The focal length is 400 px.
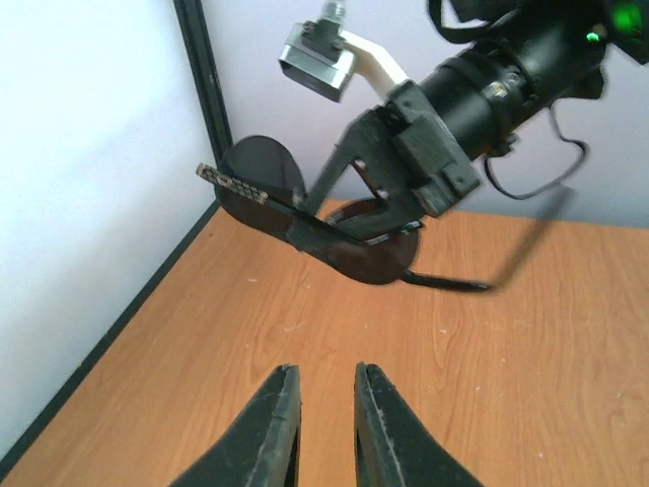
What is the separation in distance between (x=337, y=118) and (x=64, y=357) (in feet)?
1.663

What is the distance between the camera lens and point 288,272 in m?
0.554

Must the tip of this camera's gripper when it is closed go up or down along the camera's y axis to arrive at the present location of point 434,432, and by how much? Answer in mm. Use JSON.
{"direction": "down", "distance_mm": 142}

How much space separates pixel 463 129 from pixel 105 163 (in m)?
0.449

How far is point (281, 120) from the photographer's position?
67.8 cm

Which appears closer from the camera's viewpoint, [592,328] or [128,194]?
[592,328]

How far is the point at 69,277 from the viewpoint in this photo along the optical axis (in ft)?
1.509

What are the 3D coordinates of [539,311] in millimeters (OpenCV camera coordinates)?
(261, 80, 469)

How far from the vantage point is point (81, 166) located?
1.509ft

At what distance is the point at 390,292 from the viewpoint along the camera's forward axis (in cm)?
51.1

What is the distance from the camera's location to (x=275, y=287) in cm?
53.3

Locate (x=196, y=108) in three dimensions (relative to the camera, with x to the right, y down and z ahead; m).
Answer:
(-0.210, -0.230, 0.665)

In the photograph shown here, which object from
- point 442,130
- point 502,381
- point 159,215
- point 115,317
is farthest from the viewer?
point 159,215

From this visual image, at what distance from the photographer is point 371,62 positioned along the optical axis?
217 mm

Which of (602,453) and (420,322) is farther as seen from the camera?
(420,322)

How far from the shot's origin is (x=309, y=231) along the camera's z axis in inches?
9.48

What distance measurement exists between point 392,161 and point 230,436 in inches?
7.03

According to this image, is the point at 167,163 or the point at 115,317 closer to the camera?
the point at 115,317

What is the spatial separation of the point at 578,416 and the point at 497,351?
9.1 centimetres

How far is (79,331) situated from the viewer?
1.575 feet

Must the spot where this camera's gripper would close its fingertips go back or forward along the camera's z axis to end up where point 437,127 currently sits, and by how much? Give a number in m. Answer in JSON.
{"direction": "forward", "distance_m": 0.093}

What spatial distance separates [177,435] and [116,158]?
0.346 metres

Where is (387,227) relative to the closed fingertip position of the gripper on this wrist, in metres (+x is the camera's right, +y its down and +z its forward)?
(0.037, -0.045, 0.132)

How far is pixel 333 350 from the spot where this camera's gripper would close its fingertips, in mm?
365

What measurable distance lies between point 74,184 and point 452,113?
43.0 cm

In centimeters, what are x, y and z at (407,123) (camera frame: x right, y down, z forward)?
(4.2, -5.9, 19.3)

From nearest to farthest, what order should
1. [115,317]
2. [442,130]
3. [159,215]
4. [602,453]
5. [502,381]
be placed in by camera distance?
[442,130], [602,453], [502,381], [115,317], [159,215]
